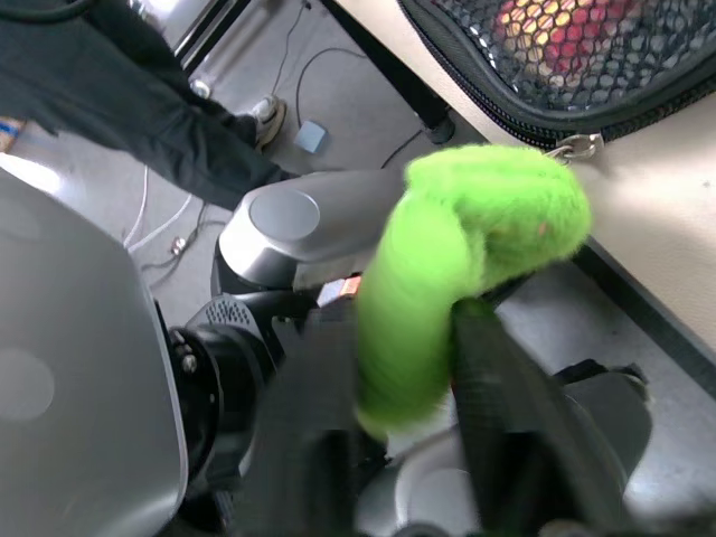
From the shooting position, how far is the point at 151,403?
0.128 metres

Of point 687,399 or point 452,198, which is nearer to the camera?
point 452,198

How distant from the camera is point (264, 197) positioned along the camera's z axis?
1.055 feet

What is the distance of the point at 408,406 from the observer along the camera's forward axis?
0.286 ft

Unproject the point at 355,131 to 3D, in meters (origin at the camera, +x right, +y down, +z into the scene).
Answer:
(0.005, -0.347, 1.115)

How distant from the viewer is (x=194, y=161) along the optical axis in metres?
0.905

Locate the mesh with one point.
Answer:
(559, 34)

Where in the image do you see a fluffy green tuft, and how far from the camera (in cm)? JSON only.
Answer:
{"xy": [480, 213], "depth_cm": 8.7}

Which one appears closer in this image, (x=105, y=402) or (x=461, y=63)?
(x=105, y=402)

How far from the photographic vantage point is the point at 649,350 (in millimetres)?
730

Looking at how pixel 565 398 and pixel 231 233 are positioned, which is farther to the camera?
pixel 231 233

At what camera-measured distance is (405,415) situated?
8.8cm

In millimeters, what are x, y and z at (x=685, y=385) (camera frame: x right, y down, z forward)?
(528, 185, 696)

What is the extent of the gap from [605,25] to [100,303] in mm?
171

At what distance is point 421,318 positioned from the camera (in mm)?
81

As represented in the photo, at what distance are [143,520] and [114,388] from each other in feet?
0.123

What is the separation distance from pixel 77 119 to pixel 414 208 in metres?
0.940

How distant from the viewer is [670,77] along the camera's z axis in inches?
4.69
